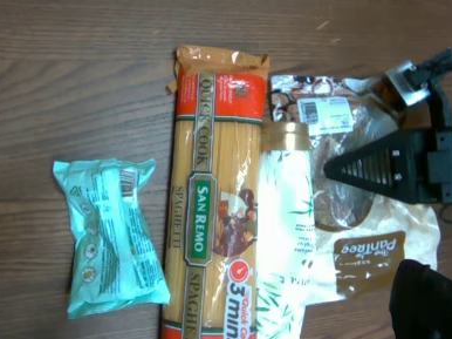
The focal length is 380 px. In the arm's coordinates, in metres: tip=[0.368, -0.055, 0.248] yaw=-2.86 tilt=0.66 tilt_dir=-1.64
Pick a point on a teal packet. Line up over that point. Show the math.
Teal packet: pixel (117, 272)
Where the gripper would land: (110, 229)
Gap right in the image ≈ 0.008 m
Gap up in the image ≈ -0.035 m
Image right, in the arm's axes = (cos(yaw), sin(yaw)) = (cos(-2.86), sin(-2.86)) = (-0.961, -0.278)
Image up, in the arm's axes = (-sin(yaw), cos(yaw)) = (0.278, -0.961)
Move = gap right × image right + gap up × image up = 0.008 × (-0.961, -0.278) + (-0.035) × (0.278, -0.961) = (-0.017, 0.031) m
Target = tip + move = (0.368, -0.055) + (-0.017, 0.031) = (0.351, -0.024) m
Length of the move = √((-0.017)² + 0.031²) = 0.035 m
Lined up before the move (within 0.02 m)? 0.035 ≥ 0.02, so no
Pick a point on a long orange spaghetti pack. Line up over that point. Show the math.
Long orange spaghetti pack: pixel (211, 237)
Where the gripper would land: (110, 229)
Gap right in the image ≈ 0.084 m
Gap up in the image ≈ -0.007 m
Image right, in the arm's axes = (cos(yaw), sin(yaw)) = (cos(-2.86), sin(-2.86)) = (-0.961, -0.278)
Image up, in the arm's axes = (-sin(yaw), cos(yaw)) = (0.278, -0.961)
Move = gap right × image right + gap up × image up = 0.084 × (-0.961, -0.278) + (-0.007) × (0.278, -0.961) = (-0.083, -0.017) m
Target = tip + move = (0.368, -0.055) + (-0.083, -0.017) = (0.285, -0.072) m
Length of the move = √((-0.083)² + (-0.017)²) = 0.085 m
Lined up before the move (within 0.02 m)? 0.085 ≥ 0.02, so no
